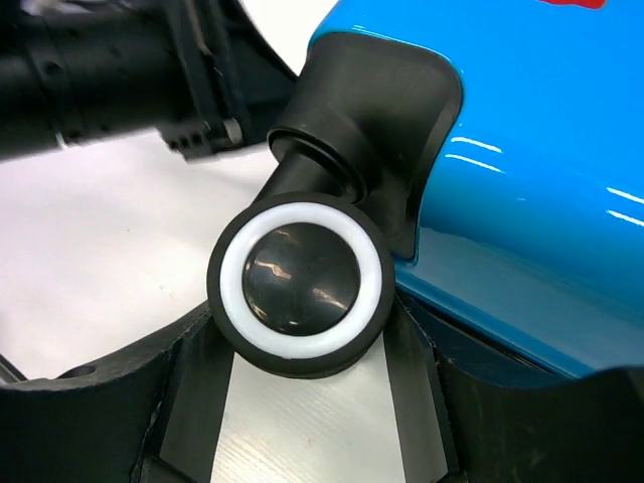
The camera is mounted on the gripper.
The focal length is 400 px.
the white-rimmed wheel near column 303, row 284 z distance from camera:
10.7 cm
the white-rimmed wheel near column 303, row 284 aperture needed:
5.1 cm
